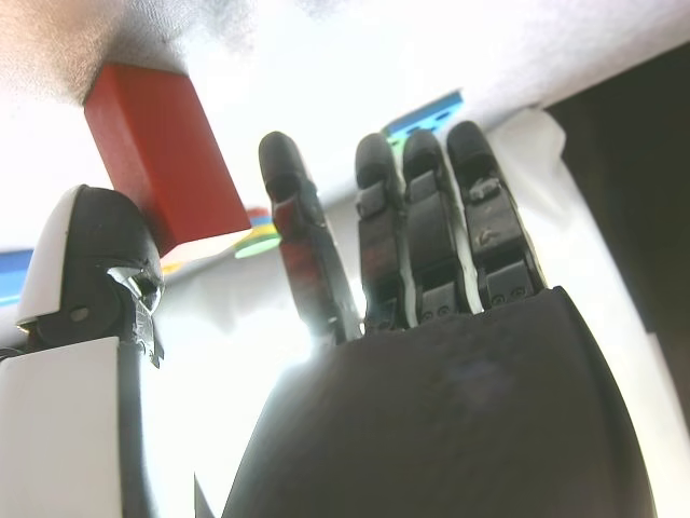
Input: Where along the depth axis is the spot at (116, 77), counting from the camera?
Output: 10.5 cm
